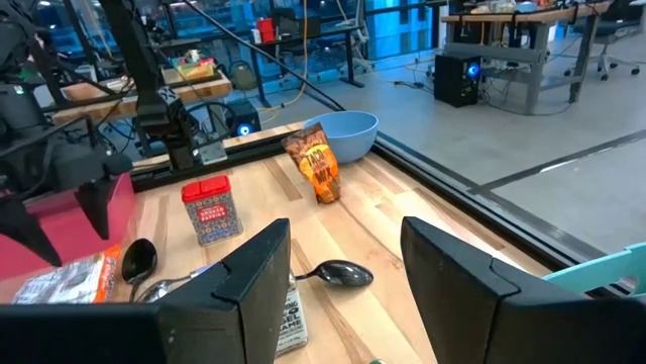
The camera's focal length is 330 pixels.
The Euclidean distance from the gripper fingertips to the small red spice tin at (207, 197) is thirty-seven centimetres.
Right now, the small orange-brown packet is forty-one centimetres from the gripper tips.
